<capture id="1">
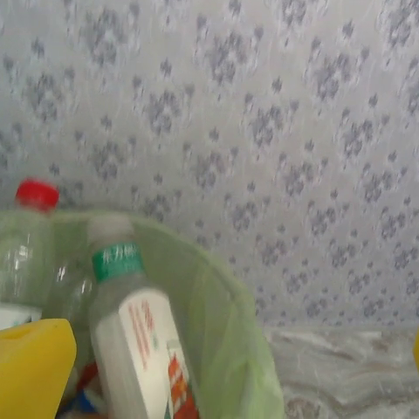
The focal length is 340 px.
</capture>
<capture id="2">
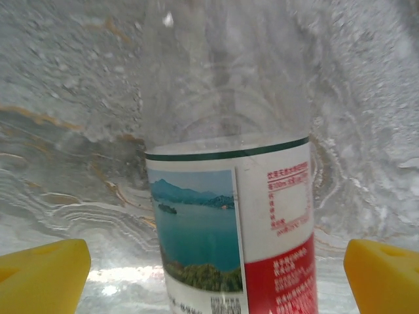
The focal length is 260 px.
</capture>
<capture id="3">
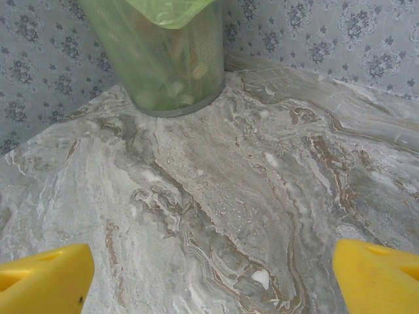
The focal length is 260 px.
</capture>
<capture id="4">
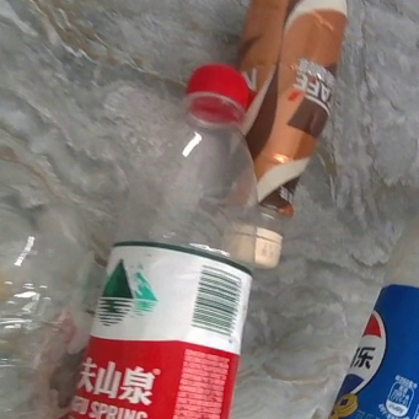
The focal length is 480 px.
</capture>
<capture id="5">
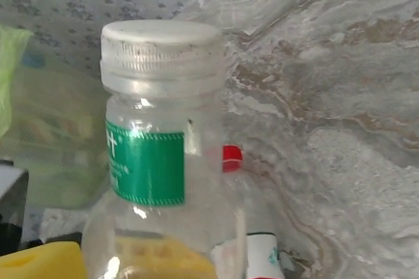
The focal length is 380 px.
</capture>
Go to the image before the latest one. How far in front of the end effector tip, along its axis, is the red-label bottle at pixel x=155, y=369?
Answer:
7.4 centimetres
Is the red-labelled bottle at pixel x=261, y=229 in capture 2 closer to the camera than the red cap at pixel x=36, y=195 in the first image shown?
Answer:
yes
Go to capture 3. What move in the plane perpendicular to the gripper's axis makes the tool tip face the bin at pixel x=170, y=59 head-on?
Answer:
6.4 centimetres left; 4.0 centimetres up
